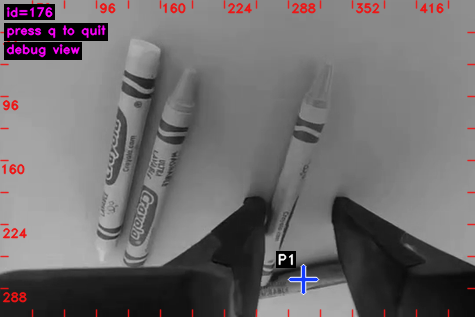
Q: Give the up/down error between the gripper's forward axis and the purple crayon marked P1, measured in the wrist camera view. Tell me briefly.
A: 2.9 centimetres down relative to the gripper axis.
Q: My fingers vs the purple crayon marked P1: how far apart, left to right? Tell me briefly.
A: My estimate is 0.2 centimetres right.
